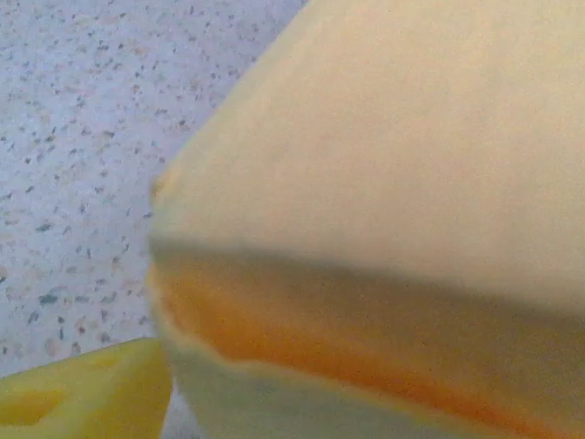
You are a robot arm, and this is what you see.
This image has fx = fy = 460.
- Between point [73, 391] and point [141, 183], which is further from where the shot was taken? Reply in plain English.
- Of point [141, 183] and point [73, 391], the one sitting further away is point [141, 183].
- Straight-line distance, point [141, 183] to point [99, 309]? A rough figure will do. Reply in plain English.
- The 3D distance between point [141, 183] and point [99, 309] comes to 48 mm.
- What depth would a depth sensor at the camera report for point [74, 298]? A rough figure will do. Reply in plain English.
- The camera sees point [74, 298] at a depth of 139 mm.
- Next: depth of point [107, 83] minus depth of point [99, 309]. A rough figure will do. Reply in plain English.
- Point [107, 83] is farther from the camera than point [99, 309] by 57 mm.
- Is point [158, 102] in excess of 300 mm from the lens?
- Nope
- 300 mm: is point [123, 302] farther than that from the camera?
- Nope
